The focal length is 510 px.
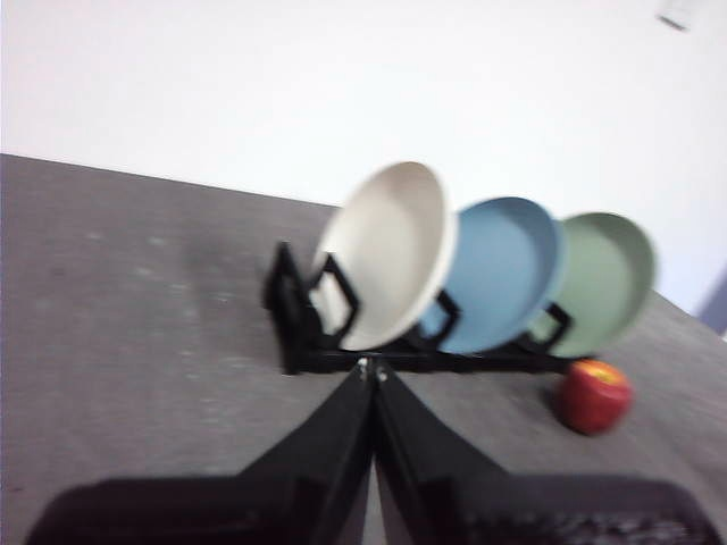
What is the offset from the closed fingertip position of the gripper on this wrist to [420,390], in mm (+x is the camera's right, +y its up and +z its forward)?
(50, -92, 391)

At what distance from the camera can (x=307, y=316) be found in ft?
1.51

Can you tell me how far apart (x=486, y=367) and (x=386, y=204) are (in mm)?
218

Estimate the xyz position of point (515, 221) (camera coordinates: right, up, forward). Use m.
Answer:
(0.166, 0.060, 0.597)

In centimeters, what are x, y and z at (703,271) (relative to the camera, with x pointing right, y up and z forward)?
(95.4, 0.4, 149.0)

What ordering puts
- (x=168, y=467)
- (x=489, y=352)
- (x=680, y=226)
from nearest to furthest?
1. (x=168, y=467)
2. (x=489, y=352)
3. (x=680, y=226)

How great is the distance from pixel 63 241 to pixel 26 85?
0.774 ft

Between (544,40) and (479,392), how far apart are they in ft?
2.10

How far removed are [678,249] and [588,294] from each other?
913mm

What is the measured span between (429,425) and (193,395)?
0.36 meters

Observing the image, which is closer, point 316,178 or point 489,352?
point 489,352

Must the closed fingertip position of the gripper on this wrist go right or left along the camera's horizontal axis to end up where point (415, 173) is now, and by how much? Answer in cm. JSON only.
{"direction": "right", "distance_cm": 4.3}

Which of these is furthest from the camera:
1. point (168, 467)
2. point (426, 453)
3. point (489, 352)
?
point (489, 352)

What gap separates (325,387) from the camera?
1.574 ft

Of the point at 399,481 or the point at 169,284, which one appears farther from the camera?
the point at 169,284

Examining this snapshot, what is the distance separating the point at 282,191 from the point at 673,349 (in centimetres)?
67.6

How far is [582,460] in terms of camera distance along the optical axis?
1.678ft

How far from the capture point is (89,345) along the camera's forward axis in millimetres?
428

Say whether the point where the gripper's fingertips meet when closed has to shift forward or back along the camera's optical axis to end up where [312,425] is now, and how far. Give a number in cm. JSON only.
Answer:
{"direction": "back", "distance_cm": 3.7}

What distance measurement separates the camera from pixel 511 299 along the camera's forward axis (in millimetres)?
548

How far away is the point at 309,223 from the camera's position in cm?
79.8

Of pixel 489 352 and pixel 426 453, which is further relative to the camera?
pixel 489 352

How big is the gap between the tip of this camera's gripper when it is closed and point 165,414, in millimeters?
315

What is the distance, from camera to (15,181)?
0.61 m

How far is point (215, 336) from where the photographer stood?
0.49 metres

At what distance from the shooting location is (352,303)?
1.587ft

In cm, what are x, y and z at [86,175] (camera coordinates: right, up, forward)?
(-37.5, 12.9, 68.3)
